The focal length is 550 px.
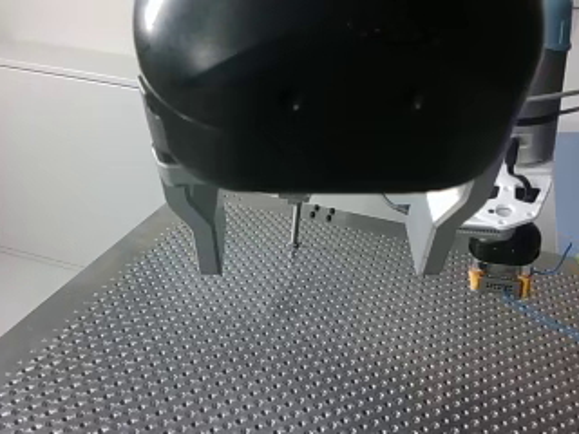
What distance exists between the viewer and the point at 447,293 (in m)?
0.792

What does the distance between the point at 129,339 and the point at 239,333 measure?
132mm

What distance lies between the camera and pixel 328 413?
0.573m

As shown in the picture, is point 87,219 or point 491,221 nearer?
point 491,221

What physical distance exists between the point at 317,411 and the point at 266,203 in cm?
49.5

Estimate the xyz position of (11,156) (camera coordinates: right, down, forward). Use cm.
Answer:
(-90.1, -19.6, 178.1)

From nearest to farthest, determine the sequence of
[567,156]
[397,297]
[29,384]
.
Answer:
[29,384], [397,297], [567,156]

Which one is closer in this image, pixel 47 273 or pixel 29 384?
pixel 29 384

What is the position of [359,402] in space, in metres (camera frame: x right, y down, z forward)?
(0.075, 0.200, 0.589)

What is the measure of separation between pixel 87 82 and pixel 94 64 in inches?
4.73

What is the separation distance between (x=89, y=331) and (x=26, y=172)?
1.325 meters

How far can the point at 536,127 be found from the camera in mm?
542

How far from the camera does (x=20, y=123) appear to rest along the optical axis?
171.0cm

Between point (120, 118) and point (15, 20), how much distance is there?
0.645 m

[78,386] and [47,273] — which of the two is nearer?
[78,386]

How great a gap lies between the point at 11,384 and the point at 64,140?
1255 mm

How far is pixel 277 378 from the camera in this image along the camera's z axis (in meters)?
0.609

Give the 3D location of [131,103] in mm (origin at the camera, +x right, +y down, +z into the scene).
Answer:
(-446, -319, 1555)

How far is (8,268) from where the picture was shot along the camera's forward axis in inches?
76.20

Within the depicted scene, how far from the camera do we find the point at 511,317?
75.6 centimetres

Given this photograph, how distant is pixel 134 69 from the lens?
1.638 m

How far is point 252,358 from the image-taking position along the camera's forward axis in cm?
63.4

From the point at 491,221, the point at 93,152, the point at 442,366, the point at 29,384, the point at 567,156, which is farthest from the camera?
the point at 93,152
